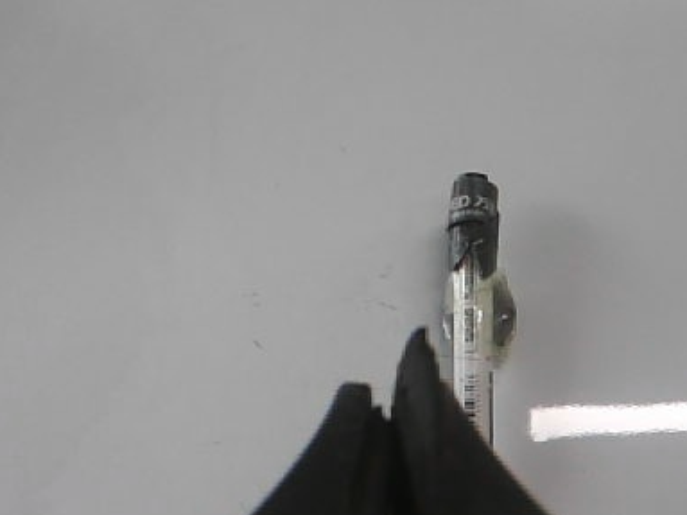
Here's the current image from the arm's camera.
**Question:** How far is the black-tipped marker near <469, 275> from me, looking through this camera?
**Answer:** 13.5 in

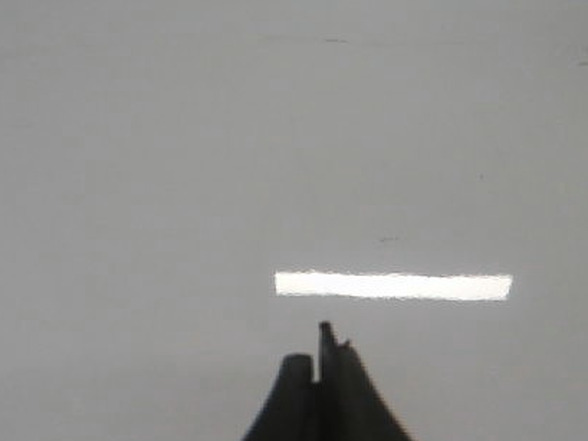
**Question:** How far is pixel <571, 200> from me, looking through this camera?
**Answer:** 12.7 in

